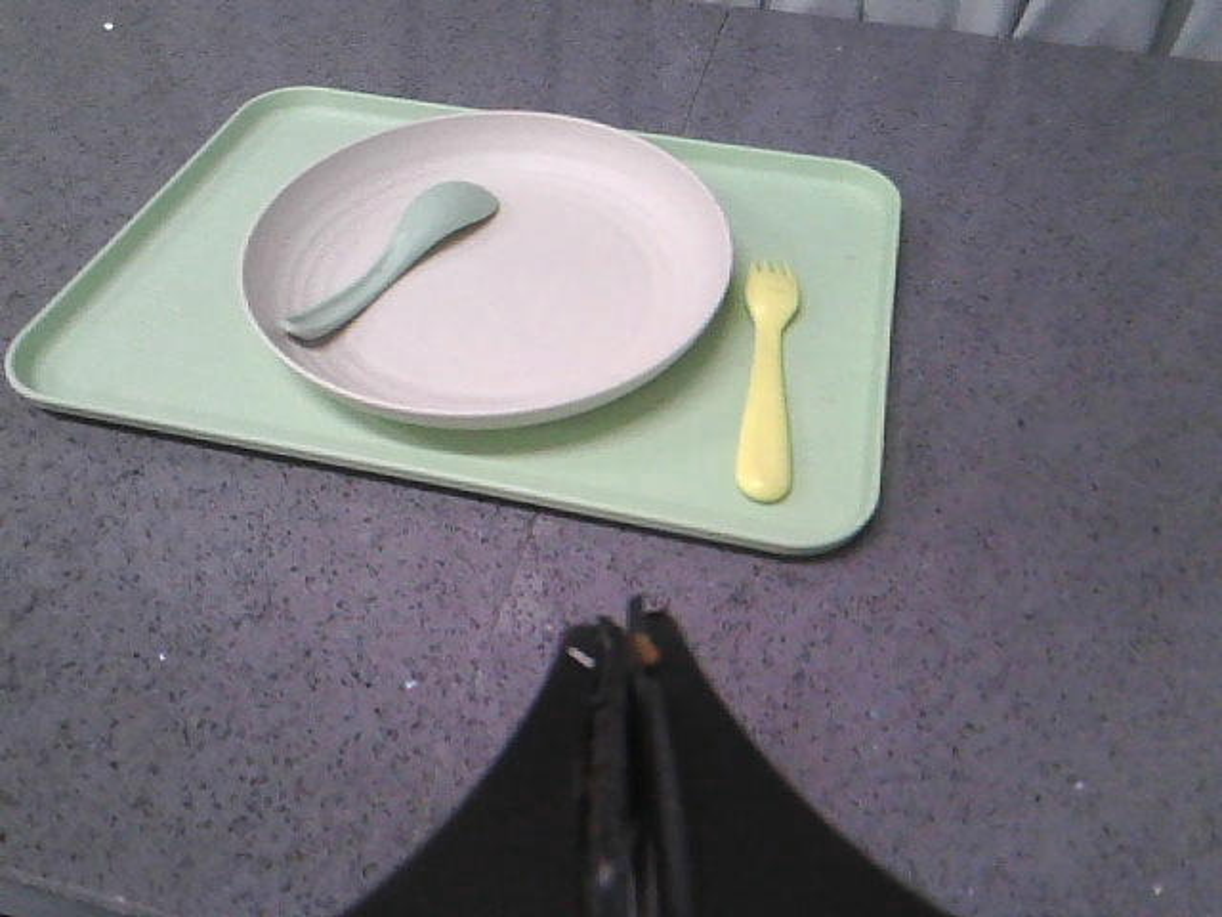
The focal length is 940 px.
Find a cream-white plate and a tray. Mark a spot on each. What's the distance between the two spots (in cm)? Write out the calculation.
Cream-white plate: pixel (566, 300), depth ≈ 45.4 cm
Tray: pixel (146, 342), depth ≈ 43.3 cm
Difference across the image ≈ 19.2 cm
Depth difference = 45.4 − 43.3 = 2.1 cm
Distance = √(difference across the image² + depth difference²) = √(19.2² + 2.1²) = 19.3 cm
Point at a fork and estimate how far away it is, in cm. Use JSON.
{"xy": [766, 453], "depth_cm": 38.2}
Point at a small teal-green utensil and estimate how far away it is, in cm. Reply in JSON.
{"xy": [447, 209], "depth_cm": 47.4}
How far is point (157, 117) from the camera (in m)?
0.566
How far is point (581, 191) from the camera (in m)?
0.507
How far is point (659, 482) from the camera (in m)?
0.380
